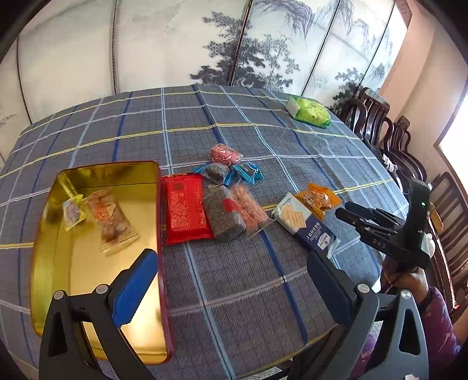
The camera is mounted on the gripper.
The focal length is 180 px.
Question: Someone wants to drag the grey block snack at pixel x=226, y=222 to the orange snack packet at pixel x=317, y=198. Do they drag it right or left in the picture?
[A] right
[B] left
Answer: A

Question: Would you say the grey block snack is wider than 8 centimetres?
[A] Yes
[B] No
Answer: B

